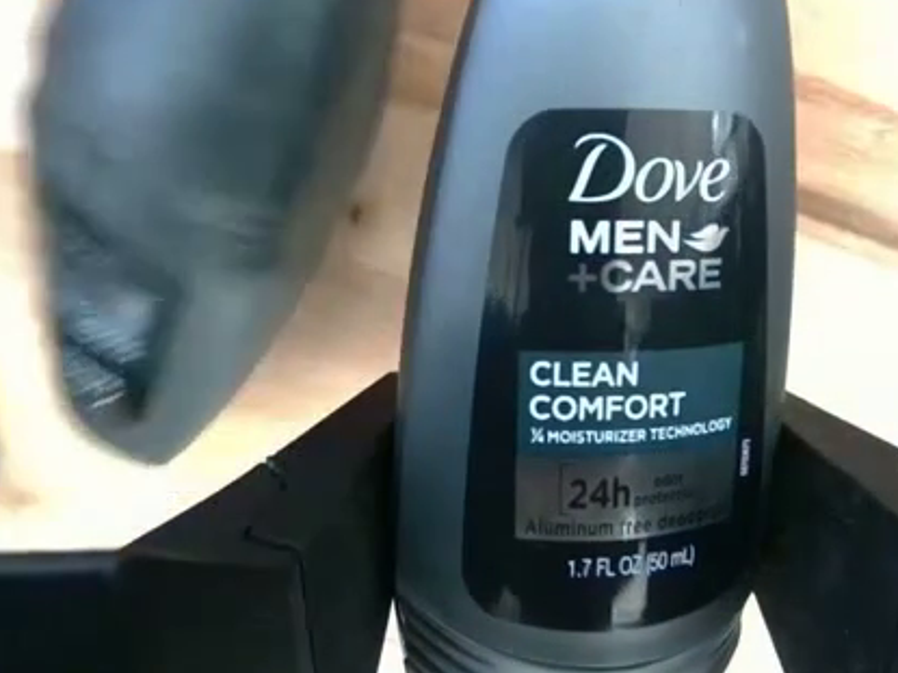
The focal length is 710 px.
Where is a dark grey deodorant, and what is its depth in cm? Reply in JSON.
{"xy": [576, 314], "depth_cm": 7.0}
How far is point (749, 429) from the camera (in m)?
0.077
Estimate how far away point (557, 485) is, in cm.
7.1
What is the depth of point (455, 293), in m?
0.073
